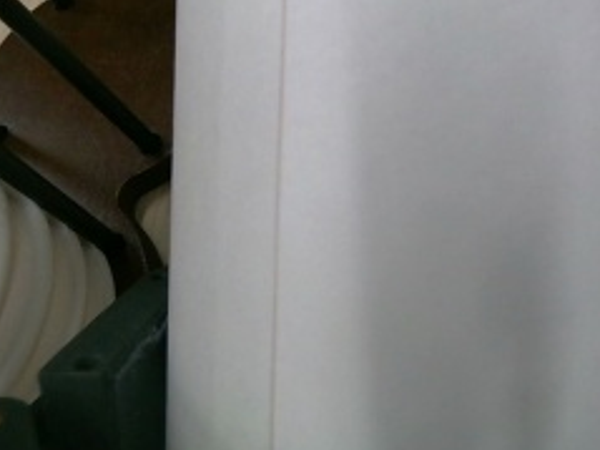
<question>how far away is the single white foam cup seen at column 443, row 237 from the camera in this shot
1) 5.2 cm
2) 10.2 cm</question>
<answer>1</answer>
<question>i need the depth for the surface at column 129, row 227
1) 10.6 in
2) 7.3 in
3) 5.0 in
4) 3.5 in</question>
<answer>2</answer>
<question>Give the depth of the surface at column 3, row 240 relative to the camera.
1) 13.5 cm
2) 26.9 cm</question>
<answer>1</answer>
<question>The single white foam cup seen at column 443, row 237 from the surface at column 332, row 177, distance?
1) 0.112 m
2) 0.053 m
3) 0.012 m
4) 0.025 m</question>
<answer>3</answer>
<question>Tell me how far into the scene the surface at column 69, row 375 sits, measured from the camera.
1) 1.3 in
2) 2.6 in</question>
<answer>2</answer>
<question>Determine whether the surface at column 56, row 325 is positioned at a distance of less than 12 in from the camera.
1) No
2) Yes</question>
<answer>2</answer>
